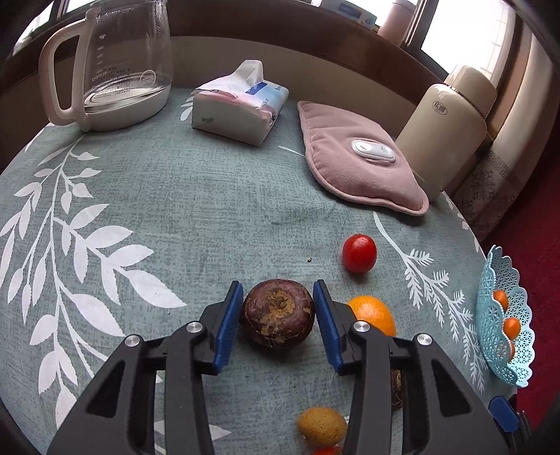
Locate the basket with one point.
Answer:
[504,315]

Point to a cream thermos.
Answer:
[452, 129]

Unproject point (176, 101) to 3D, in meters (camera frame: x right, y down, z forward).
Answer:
(-0.156, -0.199, 0.261)

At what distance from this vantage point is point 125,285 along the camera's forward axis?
10.5 cm

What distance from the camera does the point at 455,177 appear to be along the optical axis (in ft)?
2.141

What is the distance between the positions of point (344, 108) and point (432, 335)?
0.471 metres

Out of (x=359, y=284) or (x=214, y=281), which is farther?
(x=359, y=284)

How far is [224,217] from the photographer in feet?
0.509

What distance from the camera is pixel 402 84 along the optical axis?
37.0 centimetres

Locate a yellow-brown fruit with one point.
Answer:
(322, 425)

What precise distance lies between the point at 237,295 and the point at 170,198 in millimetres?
97

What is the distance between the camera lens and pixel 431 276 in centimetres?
18.3

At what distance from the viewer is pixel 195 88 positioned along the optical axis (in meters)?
0.331

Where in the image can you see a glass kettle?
(116, 66)

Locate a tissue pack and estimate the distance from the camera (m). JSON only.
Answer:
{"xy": [238, 105], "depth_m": 0.196}

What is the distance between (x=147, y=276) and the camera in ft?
0.373

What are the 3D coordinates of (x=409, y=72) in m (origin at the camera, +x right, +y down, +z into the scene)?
(0.319, -0.385, 0.342)

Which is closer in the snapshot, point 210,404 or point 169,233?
point 210,404

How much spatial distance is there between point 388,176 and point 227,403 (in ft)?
0.831

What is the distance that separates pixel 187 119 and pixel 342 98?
0.349 meters

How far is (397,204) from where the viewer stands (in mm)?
216

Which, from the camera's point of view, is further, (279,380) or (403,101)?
(403,101)

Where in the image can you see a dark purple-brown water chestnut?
(278, 317)
